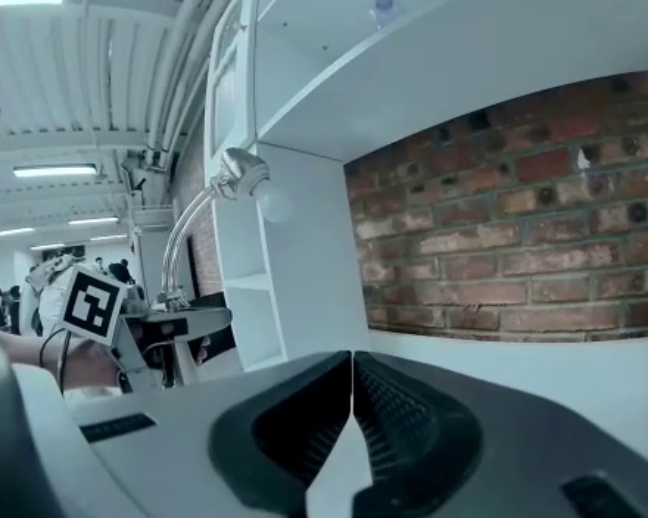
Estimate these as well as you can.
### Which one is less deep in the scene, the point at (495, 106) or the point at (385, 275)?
the point at (495, 106)

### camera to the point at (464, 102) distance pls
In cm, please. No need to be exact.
27 centimeters

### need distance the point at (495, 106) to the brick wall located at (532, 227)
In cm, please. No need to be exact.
25 centimeters

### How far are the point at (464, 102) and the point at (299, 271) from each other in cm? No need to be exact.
41 centimeters

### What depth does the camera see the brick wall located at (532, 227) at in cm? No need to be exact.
30 centimeters

